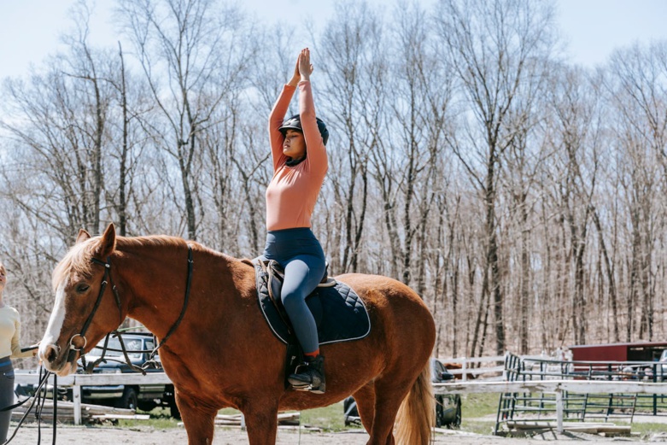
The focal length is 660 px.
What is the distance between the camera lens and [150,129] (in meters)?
28.8

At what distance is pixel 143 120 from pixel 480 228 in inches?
746

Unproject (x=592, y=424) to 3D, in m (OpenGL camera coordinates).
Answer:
(4.72, -3.68, -12.12)

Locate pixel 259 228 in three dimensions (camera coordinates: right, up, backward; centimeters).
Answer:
(-371, -30, -3322)

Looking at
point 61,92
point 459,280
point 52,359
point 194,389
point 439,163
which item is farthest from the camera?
point 459,280

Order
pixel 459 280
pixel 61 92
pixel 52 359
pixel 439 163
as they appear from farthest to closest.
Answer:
pixel 459 280
pixel 439 163
pixel 61 92
pixel 52 359

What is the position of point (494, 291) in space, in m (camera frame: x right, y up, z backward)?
(7.82, -3.35, -32.19)

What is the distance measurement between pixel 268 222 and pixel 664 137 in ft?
121

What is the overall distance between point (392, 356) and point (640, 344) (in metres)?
20.6

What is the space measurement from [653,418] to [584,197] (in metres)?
25.0

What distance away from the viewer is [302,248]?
4629mm

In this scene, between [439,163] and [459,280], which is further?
[459,280]

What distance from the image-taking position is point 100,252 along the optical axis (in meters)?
3.87

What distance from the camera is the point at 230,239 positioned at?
30.2m

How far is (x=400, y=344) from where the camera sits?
5336 millimetres

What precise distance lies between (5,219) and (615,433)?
3419 centimetres

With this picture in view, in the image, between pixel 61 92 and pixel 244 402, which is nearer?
pixel 244 402

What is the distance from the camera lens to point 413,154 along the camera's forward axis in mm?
30938

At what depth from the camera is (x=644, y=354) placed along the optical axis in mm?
24875

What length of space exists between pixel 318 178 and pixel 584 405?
10856 millimetres

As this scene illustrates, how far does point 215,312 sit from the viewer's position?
423 centimetres

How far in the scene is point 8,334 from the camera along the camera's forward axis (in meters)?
5.04

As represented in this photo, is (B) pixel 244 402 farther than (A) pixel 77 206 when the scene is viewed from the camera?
No
